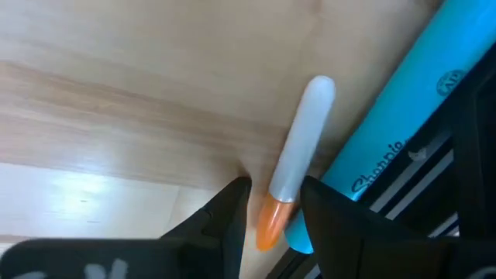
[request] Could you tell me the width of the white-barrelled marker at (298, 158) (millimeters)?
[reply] 12 millimeters
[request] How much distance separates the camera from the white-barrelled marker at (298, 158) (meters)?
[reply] 0.09 meters
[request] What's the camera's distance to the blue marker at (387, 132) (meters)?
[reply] 0.08 meters
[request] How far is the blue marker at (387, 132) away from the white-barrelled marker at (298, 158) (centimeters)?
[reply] 3 centimeters
